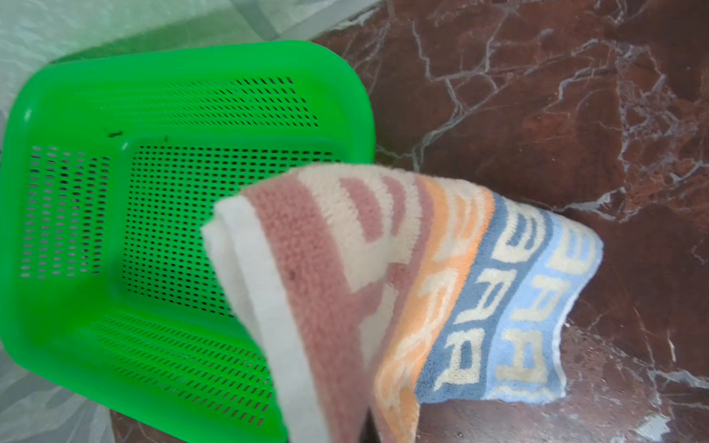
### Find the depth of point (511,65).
24.7 cm

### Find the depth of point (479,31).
25.3 cm

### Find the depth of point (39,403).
36.5 cm

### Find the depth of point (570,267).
18.8 cm

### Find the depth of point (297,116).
25.7 cm

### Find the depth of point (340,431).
6.2 cm

